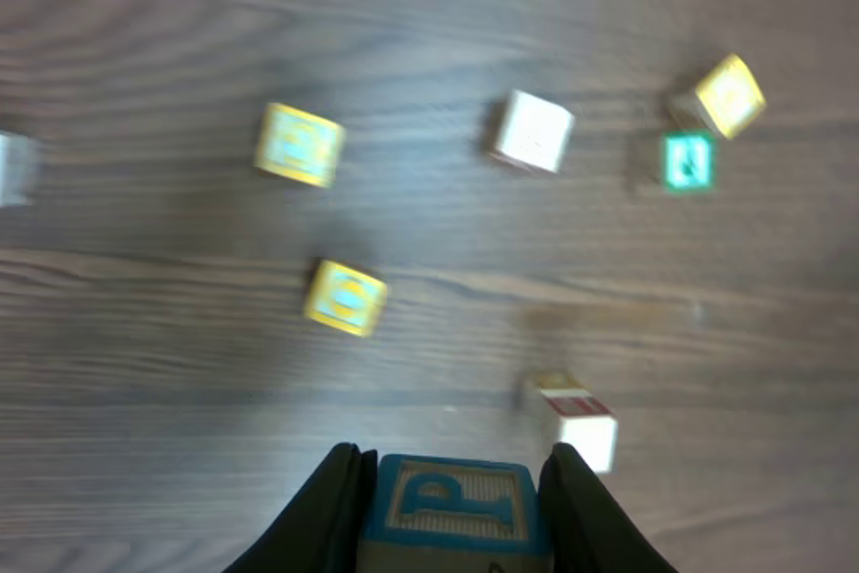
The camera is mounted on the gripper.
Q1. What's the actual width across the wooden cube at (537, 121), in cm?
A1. 3.4 cm

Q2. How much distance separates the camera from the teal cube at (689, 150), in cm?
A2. 27.6 cm

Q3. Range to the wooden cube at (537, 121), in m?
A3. 0.256 m

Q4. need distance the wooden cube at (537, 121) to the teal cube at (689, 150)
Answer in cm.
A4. 8.8 cm

